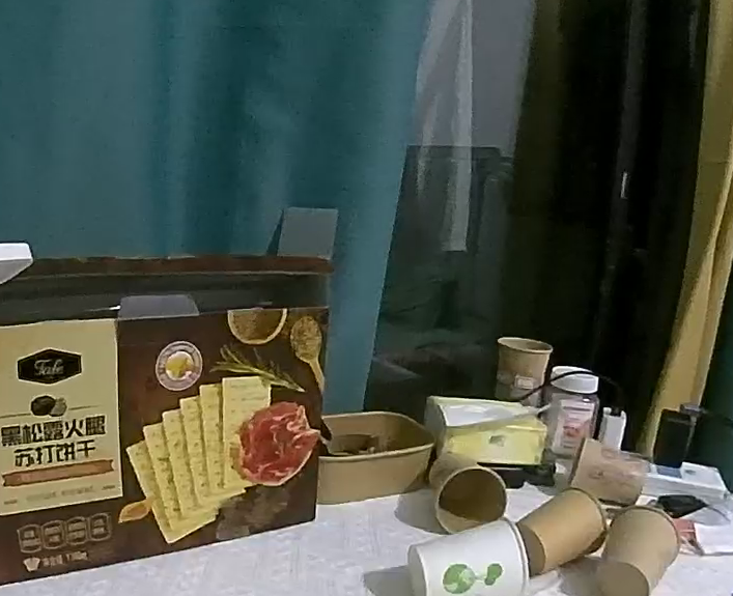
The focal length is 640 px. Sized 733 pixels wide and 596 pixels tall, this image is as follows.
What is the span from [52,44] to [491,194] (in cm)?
117.9

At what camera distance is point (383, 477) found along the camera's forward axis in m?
0.66

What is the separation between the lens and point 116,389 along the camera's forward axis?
46.7 cm

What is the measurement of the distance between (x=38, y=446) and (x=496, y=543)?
36.7cm

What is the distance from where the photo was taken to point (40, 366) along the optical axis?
430 mm

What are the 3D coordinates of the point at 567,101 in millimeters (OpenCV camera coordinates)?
(442, -461, 1351)

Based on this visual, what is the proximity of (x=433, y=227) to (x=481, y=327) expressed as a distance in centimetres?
28.7

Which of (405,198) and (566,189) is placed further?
(405,198)

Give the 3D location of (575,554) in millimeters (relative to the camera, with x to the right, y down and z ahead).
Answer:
(193, 230, 527)

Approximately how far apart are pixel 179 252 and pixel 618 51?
107.5 centimetres

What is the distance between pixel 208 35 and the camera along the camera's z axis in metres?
0.58

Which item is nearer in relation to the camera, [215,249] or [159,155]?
[159,155]

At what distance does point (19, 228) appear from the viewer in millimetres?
503

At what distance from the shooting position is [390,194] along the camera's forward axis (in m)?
0.67

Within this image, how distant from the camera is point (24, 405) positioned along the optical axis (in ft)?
1.39

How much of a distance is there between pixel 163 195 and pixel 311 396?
24.7cm

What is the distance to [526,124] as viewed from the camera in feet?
4.73

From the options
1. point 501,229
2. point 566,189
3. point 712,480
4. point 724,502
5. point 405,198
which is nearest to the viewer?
point 724,502

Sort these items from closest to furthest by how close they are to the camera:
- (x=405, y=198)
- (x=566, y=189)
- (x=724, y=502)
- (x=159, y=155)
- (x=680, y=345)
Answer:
(x=159, y=155) < (x=724, y=502) < (x=680, y=345) < (x=566, y=189) < (x=405, y=198)

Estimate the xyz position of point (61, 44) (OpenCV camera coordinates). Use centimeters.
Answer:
(-26.4, -23.4, 48.5)

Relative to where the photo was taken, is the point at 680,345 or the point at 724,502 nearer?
the point at 724,502

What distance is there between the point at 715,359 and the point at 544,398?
0.57 metres

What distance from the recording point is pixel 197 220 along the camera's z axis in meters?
0.64
